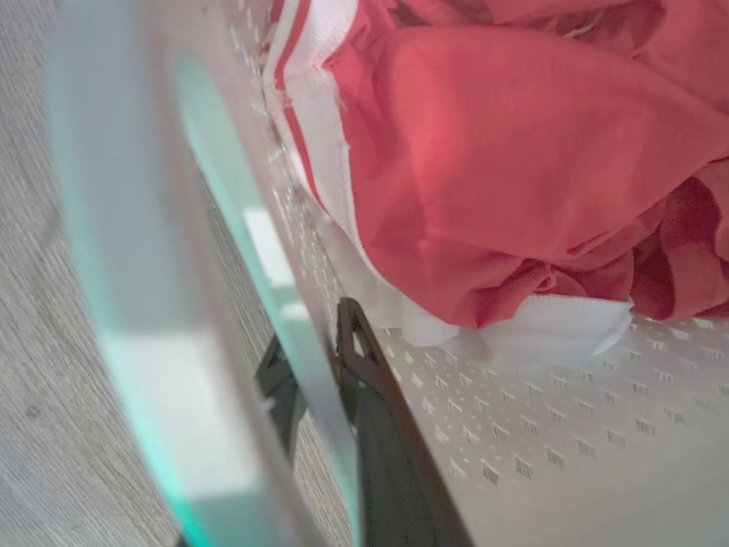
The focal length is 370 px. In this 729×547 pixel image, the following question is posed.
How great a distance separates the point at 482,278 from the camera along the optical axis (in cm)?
13.8

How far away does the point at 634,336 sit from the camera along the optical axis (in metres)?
0.176

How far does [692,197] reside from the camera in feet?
0.513

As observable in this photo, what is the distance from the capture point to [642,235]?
0.511ft

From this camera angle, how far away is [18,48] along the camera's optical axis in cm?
16.9

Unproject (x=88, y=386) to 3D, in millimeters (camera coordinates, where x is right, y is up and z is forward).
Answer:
(-188, -77, 238)

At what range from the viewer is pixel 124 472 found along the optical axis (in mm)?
266

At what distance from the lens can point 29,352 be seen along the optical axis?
0.737 feet

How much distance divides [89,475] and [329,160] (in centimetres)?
30.9

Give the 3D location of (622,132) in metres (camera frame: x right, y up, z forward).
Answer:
(0.083, 0.046, 0.123)

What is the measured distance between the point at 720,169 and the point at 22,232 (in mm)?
347

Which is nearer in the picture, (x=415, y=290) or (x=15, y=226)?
(x=415, y=290)

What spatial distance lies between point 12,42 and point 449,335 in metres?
0.261

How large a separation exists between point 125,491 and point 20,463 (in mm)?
79

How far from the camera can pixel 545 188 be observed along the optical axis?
0.416 feet

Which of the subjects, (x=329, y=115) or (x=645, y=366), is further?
(x=645, y=366)

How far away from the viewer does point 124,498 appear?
274 millimetres

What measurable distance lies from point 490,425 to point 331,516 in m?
0.200

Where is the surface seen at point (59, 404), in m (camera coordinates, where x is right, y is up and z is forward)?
(-0.212, -0.092, 0.240)

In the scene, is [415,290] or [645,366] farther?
[645,366]

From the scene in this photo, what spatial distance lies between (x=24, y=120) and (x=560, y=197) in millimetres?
262

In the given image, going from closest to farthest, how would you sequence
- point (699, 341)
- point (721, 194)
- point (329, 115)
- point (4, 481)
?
1. point (329, 115)
2. point (721, 194)
3. point (699, 341)
4. point (4, 481)

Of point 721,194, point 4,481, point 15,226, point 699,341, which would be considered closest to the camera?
point 721,194
